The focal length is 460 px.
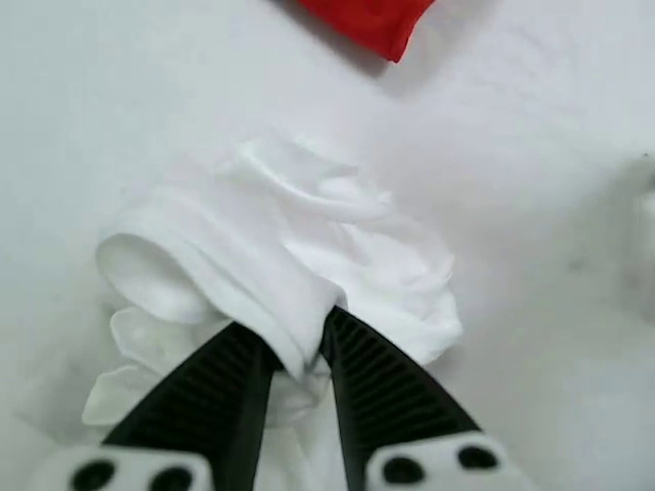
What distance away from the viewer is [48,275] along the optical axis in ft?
0.71

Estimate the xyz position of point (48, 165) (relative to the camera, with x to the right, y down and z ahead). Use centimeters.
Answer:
(-12.8, -3.7, 21.3)

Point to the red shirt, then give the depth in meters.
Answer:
(374, 24), 0.179 meters

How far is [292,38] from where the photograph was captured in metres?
0.20

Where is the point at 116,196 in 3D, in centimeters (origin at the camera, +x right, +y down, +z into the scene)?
(-9.6, -2.2, 21.1)

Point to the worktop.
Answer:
[531,307]

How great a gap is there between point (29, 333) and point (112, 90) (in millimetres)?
120

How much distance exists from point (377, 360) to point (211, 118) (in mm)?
144

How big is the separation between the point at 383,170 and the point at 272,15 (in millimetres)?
81

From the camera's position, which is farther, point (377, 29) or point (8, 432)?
point (8, 432)

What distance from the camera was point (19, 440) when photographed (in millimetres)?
223

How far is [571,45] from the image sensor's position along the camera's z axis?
0.19 meters

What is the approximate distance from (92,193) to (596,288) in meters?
0.23

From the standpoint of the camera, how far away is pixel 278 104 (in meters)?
0.20

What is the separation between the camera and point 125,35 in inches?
8.09

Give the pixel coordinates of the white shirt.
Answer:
[307, 234]

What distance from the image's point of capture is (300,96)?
0.20 meters

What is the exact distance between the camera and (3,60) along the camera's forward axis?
0.21m
